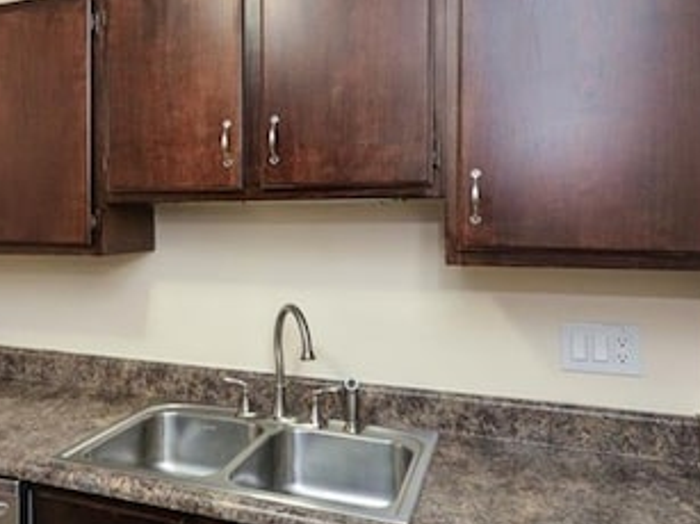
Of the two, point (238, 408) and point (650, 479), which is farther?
point (238, 408)

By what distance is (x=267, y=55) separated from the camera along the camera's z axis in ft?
5.32

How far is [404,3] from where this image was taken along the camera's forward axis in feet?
5.07

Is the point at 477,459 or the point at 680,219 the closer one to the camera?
the point at 680,219

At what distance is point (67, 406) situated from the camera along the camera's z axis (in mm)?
1953

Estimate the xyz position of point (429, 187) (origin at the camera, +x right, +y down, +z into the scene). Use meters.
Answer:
(0.17, -0.17, 1.56)

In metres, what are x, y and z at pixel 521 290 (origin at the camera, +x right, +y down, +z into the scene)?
(0.43, 0.07, 1.86)

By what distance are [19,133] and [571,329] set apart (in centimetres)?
166

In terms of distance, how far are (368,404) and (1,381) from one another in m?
1.35

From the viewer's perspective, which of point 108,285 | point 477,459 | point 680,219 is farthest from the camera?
point 108,285

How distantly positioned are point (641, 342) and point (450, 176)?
67 cm

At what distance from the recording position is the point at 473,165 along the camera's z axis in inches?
60.1

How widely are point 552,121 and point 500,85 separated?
14 cm

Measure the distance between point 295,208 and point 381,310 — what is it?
1.31ft

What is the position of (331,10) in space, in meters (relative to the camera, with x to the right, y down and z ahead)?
(-0.05, -0.62, 1.58)

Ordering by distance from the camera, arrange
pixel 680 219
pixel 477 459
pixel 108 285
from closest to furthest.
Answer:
pixel 680 219 < pixel 477 459 < pixel 108 285

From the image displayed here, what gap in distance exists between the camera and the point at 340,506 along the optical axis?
54.1 inches

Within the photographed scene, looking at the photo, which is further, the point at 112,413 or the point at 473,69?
the point at 112,413

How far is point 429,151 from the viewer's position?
5.09 ft

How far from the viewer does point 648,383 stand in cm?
181

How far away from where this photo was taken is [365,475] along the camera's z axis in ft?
6.03

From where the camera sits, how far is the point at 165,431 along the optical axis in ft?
6.40

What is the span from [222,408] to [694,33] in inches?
60.5
